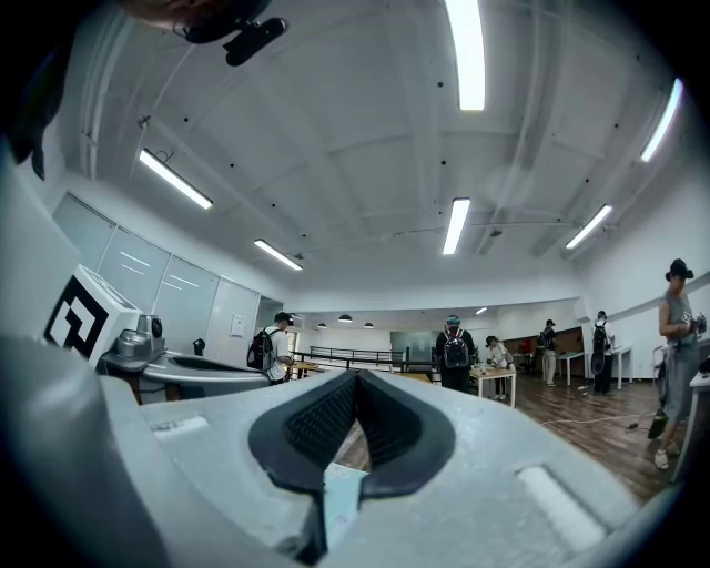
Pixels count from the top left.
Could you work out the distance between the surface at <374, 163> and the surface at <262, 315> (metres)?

I get 4.27 meters.

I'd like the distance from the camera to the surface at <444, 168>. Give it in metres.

It's 1.90 meters away.

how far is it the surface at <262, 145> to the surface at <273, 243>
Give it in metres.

Just about 2.34 meters.

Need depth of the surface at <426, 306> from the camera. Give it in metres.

That's 3.51 meters.

